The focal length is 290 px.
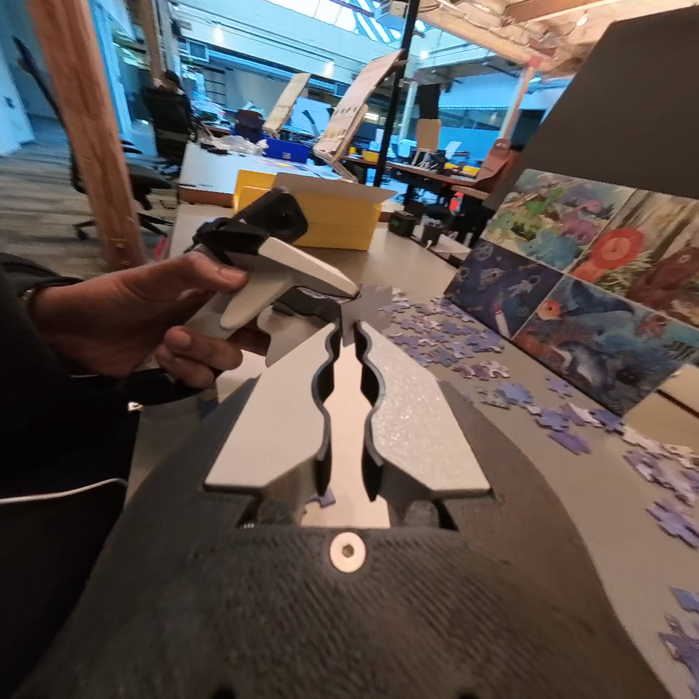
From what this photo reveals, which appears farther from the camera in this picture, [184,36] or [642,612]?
[184,36]

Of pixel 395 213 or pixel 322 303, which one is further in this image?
pixel 395 213

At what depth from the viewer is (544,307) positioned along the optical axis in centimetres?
40.1

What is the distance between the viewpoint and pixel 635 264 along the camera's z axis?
13.22 inches

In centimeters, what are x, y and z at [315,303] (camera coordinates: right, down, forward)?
(-2.3, -3.2, 20.1)

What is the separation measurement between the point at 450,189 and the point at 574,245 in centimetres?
256.5

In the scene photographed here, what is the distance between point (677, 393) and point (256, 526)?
22.37 inches

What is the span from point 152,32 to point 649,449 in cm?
675.9

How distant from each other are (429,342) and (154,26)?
6.542m

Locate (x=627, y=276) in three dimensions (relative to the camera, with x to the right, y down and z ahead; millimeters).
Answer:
(321, -85, 340)

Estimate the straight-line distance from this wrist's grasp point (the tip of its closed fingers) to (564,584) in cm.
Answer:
12.2

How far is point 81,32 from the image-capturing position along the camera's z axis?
4.021 ft

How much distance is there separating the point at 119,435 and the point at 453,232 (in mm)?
2974

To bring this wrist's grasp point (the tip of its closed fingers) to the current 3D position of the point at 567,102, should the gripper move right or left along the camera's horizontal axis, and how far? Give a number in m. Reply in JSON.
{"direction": "right", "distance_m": 0.337}

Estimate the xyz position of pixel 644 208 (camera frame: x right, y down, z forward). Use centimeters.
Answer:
(33.7, -16.1, 33.5)

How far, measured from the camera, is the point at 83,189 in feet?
5.925

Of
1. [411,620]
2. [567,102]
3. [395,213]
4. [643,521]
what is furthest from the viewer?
[395,213]

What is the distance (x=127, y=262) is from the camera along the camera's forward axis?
5.811ft

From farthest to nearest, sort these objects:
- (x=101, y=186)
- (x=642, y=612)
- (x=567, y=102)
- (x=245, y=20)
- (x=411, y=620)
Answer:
(x=245, y=20), (x=101, y=186), (x=567, y=102), (x=642, y=612), (x=411, y=620)

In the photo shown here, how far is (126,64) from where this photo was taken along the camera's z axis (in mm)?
4485

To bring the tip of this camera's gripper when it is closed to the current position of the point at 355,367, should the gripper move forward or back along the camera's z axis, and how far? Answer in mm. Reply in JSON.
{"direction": "forward", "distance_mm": 169}

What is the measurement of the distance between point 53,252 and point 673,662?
115.87 inches

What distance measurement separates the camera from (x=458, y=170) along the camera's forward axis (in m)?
3.842

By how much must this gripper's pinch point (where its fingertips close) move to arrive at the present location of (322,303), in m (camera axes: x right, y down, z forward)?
(-0.018, -0.016, 0.046)

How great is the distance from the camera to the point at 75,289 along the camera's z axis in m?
0.175

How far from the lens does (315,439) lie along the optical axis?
0.244 ft
